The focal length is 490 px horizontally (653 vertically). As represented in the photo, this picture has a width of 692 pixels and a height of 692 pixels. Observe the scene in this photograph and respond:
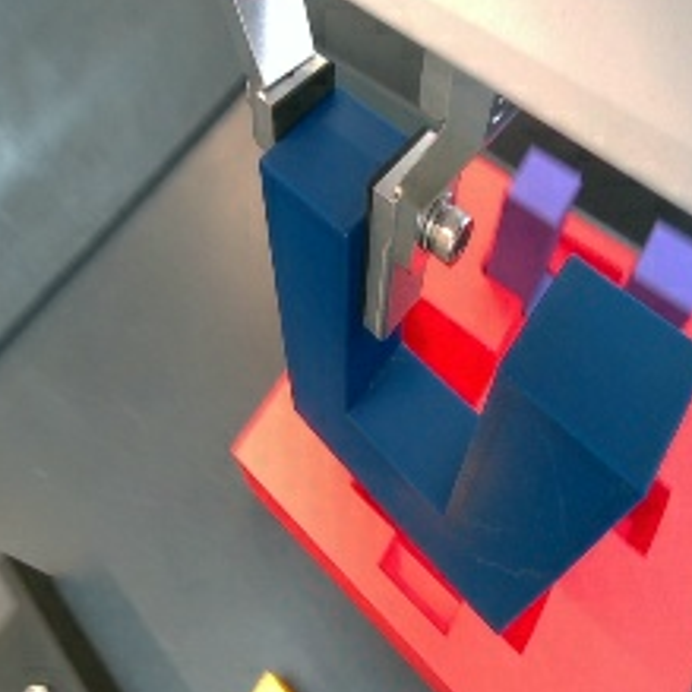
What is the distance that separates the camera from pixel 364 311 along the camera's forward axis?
143mm

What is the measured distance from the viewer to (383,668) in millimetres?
283

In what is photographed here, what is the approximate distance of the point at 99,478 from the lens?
1.096ft

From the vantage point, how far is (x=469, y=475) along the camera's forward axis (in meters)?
0.131

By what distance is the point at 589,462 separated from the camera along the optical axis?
0.096 m

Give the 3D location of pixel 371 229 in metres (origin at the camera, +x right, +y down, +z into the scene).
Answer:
(0.006, -0.022, 0.123)

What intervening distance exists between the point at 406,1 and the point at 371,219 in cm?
4.8

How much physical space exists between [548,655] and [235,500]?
0.195 m

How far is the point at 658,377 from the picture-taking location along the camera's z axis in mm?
102

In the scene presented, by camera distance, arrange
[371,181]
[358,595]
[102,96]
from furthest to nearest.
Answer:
[102,96], [358,595], [371,181]

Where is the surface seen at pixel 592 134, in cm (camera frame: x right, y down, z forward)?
(3.2, -2.1, 6.7)

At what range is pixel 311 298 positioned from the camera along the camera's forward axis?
147mm

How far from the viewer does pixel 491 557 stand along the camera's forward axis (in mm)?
147

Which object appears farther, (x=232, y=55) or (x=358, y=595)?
(x=232, y=55)

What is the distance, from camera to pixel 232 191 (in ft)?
1.408

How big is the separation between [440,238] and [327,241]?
0.029m

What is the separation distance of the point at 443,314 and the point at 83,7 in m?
0.357

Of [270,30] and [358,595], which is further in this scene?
[358,595]

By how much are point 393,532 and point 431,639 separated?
4.3 cm

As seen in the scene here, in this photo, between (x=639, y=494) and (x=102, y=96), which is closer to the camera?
(x=639, y=494)

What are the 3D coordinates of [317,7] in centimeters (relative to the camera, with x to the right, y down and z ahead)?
(-3.0, -26.0, 50.8)

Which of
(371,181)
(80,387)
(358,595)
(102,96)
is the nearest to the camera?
(371,181)
